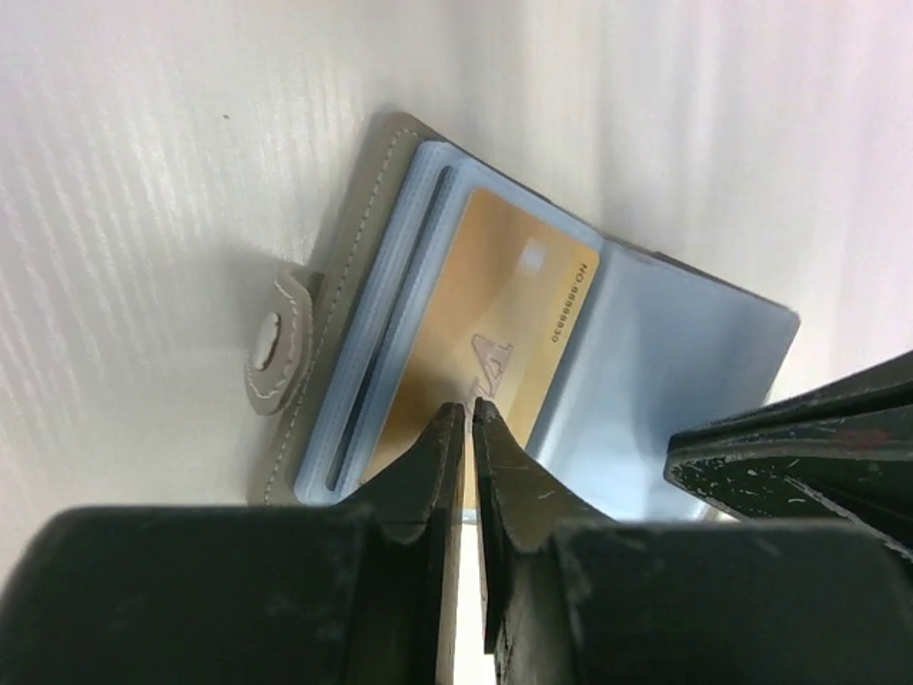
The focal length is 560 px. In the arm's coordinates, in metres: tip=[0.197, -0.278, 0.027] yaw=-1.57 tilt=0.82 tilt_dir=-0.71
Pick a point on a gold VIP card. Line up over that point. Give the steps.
Gold VIP card: at (515, 278)
Spot straight below the gripper: (434, 395)
Offset right in the picture ≈ 0.019 m
Offset up in the picture ≈ 0.034 m
Picture right, in the arm's axes = (cos(yaw), sin(yaw)) = (cos(-1.57), sin(-1.57)) = (0.001, -1.000)
Picture up, in the arm's axes = (-sin(yaw), cos(yaw)) = (1.000, 0.001)
Move = offset right · picture right + offset up · picture up = 0.019 · (0.001, -1.000) + 0.034 · (1.000, 0.001) = (0.034, -0.019) m
New position = tip + move = (0.197, -0.278) + (0.034, -0.019) = (0.231, -0.297) m
Distance to move = √(0.034² + (-0.019)²) = 0.039 m
Lined up before the move (within 0.02 m)? 0.039 ≥ 0.02, so no
